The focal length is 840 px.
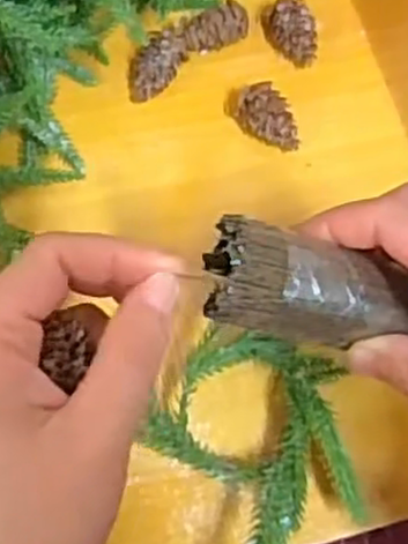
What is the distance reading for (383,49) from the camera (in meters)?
0.464

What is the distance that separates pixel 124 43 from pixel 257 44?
69 mm

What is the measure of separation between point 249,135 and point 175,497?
16.8 cm

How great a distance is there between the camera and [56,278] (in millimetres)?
250

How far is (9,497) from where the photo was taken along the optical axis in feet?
0.747

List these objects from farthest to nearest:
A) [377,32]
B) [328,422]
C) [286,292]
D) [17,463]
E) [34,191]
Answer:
[377,32] > [34,191] > [328,422] > [286,292] > [17,463]

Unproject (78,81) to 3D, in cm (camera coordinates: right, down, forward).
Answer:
(-6.3, -9.5, 41.3)

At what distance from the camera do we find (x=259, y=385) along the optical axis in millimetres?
379

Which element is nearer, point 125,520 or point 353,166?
point 125,520

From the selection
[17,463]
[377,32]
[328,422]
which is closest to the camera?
[17,463]

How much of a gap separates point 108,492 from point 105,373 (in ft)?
0.104

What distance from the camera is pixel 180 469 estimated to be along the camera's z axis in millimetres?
369

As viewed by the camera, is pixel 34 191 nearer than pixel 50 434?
No

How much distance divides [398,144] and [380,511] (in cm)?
16.8

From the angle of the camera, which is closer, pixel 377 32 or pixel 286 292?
pixel 286 292

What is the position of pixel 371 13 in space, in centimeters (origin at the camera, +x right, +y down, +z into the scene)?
(9.5, -14.6, 46.3)

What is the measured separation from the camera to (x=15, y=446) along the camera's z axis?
0.752 feet

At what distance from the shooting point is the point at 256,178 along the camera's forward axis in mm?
413

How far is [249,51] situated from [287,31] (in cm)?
2.2

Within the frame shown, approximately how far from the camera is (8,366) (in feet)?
0.779

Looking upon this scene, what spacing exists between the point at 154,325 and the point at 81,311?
3.0cm

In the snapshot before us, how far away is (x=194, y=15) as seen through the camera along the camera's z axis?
0.407 meters

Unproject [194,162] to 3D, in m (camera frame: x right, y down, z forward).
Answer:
(-0.005, -0.055, 0.416)
